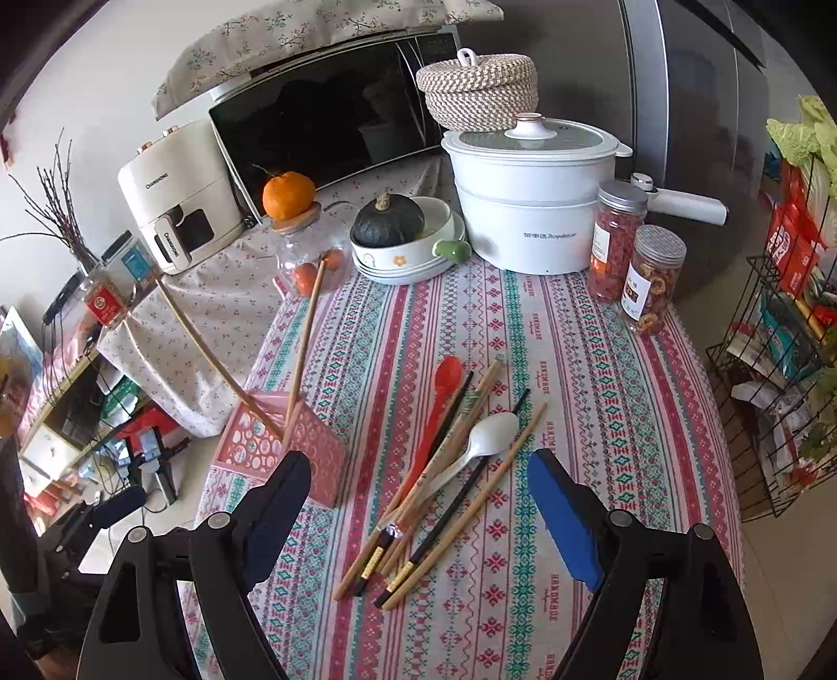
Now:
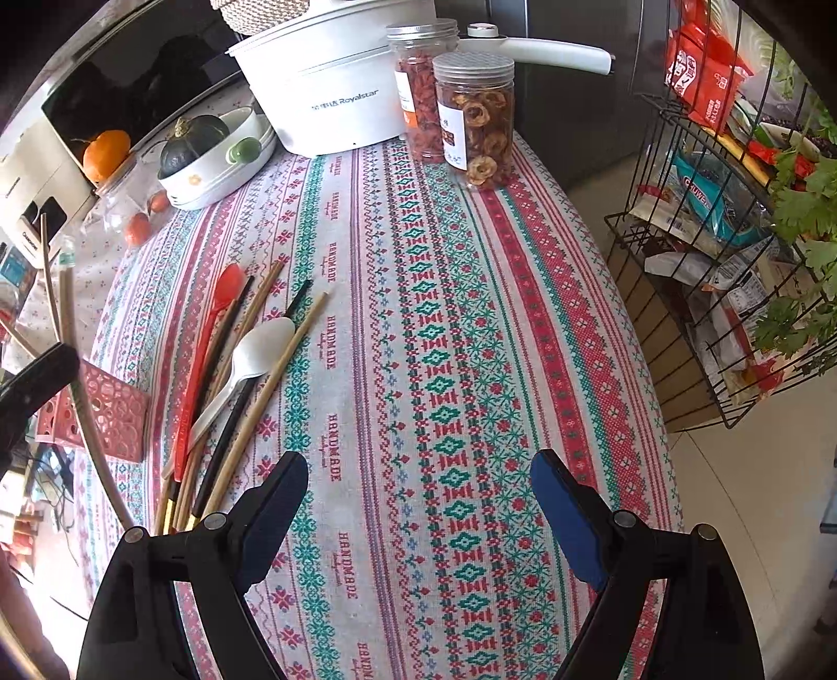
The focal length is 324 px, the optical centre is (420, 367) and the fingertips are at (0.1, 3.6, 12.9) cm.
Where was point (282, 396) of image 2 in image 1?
[513, 476]
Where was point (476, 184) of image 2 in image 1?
[639, 330]
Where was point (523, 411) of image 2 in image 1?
[669, 498]
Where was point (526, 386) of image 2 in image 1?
[671, 484]
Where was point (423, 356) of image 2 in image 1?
[614, 459]
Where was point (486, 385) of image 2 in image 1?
[650, 480]
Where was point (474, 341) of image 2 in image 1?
[643, 451]
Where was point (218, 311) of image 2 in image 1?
[443, 395]
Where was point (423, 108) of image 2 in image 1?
[613, 262]
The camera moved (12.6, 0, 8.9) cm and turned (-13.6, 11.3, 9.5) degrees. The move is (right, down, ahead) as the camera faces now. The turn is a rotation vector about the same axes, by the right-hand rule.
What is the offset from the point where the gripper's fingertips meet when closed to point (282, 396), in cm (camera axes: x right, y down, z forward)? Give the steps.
In image 1: (513, 476)
Lens distortion: too large to triangulate
Depth by eye ≈ 19.8 cm
Right of the camera ≈ -9.1 cm
Down from the camera ≈ 1.8 cm
From the fingertips = (right, down, depth) − fingertips = (-9.1, 1.8, 19.8) − (0.1, 3.6, 12.9) = (-9.2, -1.8, 6.9) cm
Between the fingers? no
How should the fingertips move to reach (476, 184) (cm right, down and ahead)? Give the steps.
In image 1: (639, 330)
Lens distortion: too large to triangulate
Depth by eye ≈ 23.9 cm
Right of the camera ≈ 4.7 cm
Down from the camera ≈ -15.5 cm
From the fingertips = (right, down, depth) − fingertips = (4.7, -15.5, 23.9) − (0.1, 3.6, 12.9) = (4.6, -19.1, 11.0) cm
Between the fingers? no
